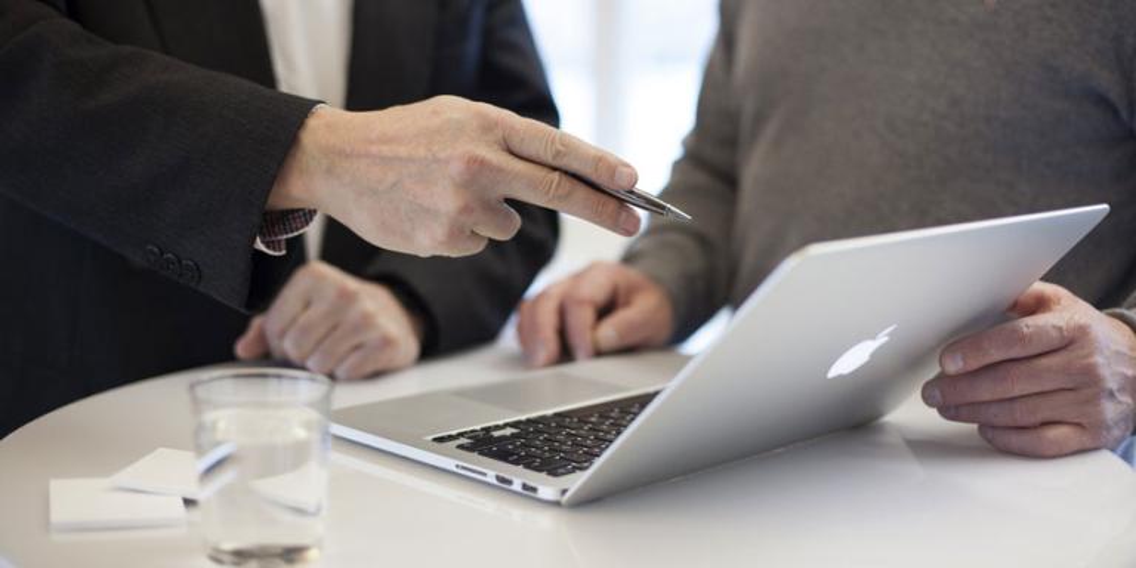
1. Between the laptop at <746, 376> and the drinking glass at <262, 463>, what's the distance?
24.2 centimetres
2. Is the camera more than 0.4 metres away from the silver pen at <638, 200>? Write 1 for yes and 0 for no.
1
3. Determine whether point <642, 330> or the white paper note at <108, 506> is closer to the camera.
the white paper note at <108, 506>
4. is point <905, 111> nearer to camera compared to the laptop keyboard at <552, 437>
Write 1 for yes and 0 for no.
0
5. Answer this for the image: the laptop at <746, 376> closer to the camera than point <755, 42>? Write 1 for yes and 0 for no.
1
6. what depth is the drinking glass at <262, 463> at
86.6 centimetres
